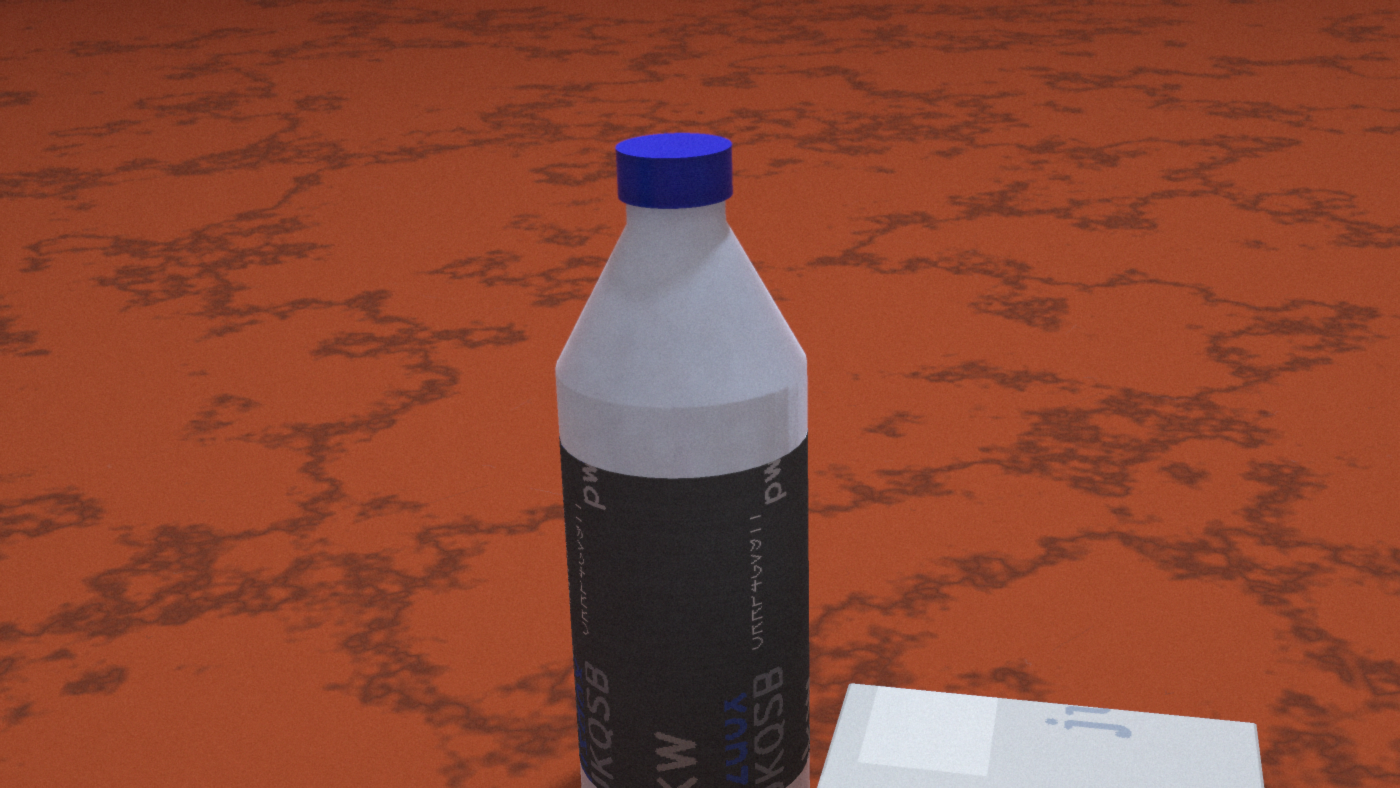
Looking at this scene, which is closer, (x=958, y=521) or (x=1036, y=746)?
(x=1036, y=746)

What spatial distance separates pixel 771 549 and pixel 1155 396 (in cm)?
40.3

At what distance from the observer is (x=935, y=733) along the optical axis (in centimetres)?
40.5

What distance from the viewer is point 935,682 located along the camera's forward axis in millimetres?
552

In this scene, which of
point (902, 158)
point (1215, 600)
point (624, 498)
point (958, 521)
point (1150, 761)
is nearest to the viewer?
point (1150, 761)

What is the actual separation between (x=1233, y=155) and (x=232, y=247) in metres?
0.73

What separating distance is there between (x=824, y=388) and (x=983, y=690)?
0.29m

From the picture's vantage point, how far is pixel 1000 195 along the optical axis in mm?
1162

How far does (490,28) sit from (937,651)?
1547 mm

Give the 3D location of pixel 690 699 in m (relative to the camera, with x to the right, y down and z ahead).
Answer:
(-0.003, 0.082, 0.448)

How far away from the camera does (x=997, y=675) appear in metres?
0.56

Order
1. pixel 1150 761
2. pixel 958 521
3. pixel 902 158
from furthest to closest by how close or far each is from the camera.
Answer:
pixel 902 158
pixel 958 521
pixel 1150 761

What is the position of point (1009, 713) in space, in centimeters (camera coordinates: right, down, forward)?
(7.7, 7.9, 41.2)

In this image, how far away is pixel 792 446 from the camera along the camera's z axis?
44.0 cm

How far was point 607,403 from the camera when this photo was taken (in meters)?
0.42

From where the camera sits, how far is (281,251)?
107.8 centimetres

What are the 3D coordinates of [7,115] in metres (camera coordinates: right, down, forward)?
(-0.645, -0.259, 1.551)

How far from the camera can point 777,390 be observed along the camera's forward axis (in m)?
0.43

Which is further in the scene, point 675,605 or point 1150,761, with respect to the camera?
point 675,605

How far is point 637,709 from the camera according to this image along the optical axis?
453 millimetres

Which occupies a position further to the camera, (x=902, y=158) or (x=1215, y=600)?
(x=902, y=158)

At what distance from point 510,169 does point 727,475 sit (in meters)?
0.89

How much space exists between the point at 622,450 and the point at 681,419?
1.8cm
